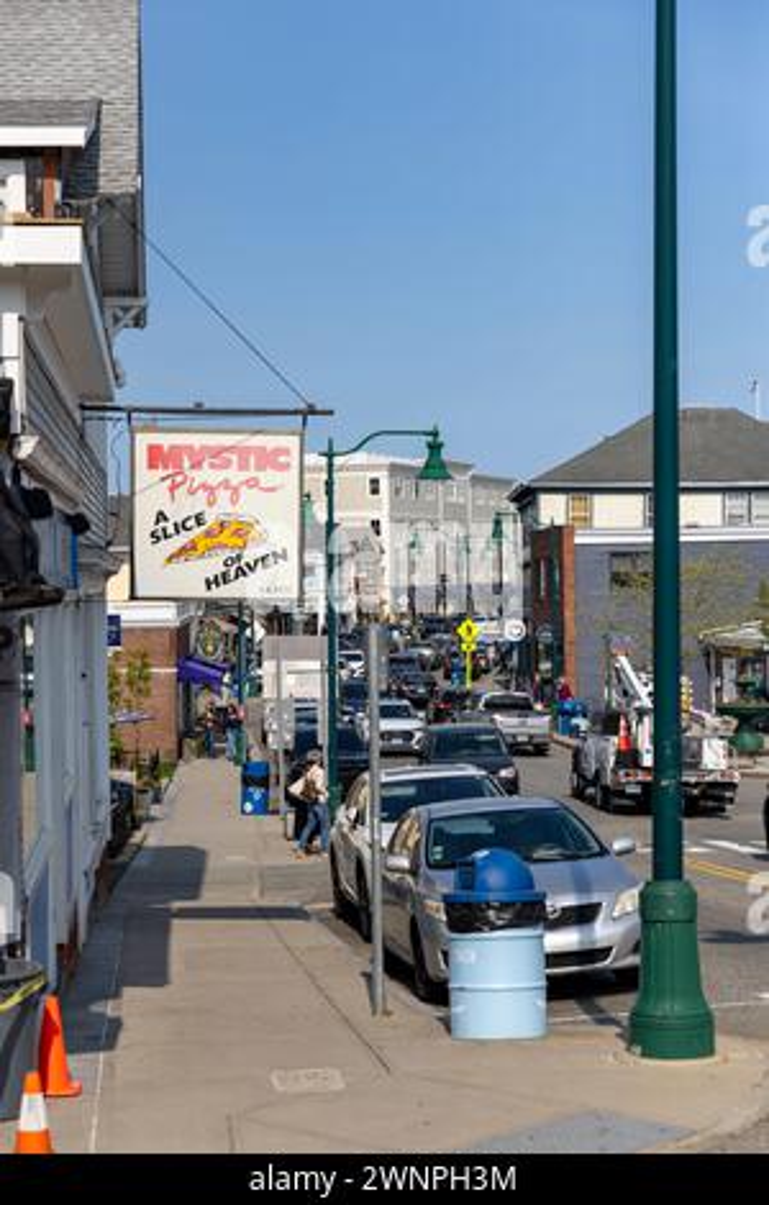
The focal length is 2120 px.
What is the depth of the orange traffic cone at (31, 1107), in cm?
856.2
